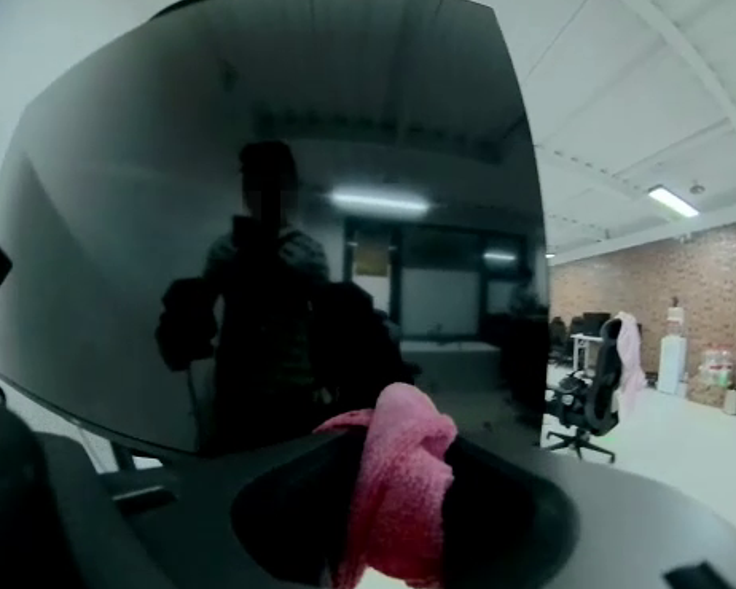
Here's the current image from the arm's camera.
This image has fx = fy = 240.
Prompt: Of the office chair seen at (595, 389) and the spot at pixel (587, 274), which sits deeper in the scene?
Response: the spot at pixel (587, 274)

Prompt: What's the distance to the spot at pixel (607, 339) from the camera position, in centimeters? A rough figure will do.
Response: approximately 108 centimeters

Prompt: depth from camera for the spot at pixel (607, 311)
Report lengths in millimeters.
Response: approximately 3003 millimeters

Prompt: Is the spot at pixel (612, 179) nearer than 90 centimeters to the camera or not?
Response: no

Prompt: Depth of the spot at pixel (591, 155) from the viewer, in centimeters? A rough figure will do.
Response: approximately 166 centimeters

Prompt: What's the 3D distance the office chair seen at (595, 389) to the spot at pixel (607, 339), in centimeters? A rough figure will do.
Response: approximately 34 centimeters

